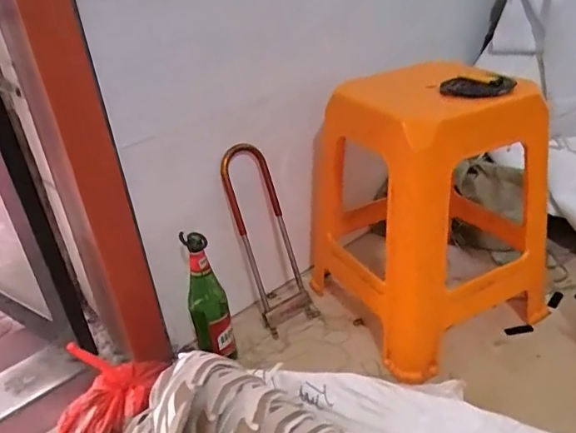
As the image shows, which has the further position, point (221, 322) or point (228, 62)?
point (221, 322)

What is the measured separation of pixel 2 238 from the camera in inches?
54.08

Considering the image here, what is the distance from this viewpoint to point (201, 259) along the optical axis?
85.6 centimetres

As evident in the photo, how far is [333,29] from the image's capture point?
106.3cm

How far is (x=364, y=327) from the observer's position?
1037 millimetres

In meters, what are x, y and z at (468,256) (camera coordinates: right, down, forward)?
(0.431, 0.097, 1.223)

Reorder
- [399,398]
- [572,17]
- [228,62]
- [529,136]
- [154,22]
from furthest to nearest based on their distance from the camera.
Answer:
[572,17] → [529,136] → [228,62] → [399,398] → [154,22]

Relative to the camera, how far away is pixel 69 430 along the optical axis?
31.51 inches

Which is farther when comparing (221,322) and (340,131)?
(340,131)

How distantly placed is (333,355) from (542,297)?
433mm

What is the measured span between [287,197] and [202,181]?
0.286 meters

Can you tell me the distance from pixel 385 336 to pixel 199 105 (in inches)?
20.77

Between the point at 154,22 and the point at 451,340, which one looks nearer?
the point at 154,22

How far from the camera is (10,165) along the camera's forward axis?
805 mm

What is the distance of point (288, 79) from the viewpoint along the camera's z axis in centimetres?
102.0

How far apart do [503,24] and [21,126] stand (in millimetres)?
1173

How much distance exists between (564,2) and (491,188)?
474 millimetres

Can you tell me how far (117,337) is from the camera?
1.117 meters

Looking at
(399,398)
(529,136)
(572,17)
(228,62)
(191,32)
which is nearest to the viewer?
(191,32)

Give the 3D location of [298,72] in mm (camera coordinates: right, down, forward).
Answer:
(21, -292, 1034)

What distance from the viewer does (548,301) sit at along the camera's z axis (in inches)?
42.40

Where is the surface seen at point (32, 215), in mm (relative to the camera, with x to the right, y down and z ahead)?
(-452, -2, 901)

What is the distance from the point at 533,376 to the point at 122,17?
0.965 meters
